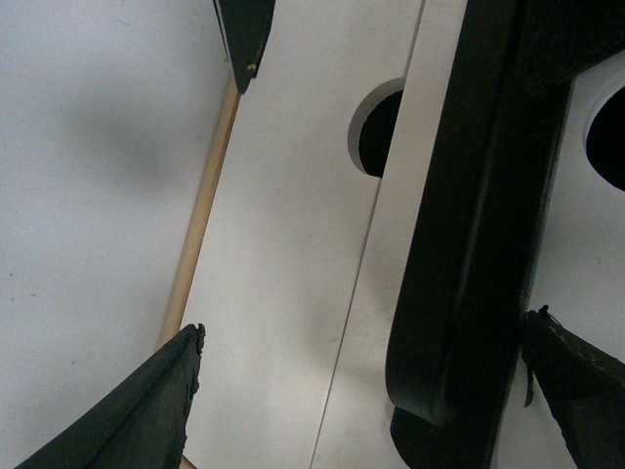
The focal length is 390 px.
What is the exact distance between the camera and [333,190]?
158 mm

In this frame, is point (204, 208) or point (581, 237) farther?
point (204, 208)

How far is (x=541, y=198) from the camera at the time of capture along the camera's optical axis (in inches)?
4.00

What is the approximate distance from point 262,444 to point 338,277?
2.95 inches

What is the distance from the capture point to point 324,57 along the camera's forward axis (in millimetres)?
178

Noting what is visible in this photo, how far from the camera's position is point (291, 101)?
189mm

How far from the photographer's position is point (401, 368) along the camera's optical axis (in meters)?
0.092

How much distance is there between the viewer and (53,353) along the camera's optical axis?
0.183m

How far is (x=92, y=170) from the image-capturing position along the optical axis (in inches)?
7.37

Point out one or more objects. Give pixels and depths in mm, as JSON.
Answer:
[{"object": "handle", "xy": [449, 323], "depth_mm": 87}]

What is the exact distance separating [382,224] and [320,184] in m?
0.041

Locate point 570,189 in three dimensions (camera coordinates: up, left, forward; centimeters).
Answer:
(1.4, -7.0, 10.4)

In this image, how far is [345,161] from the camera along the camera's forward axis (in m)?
0.157

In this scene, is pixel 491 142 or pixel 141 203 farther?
pixel 141 203

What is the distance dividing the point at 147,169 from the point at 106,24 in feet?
0.230

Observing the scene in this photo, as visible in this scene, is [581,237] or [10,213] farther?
[10,213]

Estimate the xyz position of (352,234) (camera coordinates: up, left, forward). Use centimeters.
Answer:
(0.2, -1.5, 14.7)

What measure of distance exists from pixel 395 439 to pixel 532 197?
0.077m
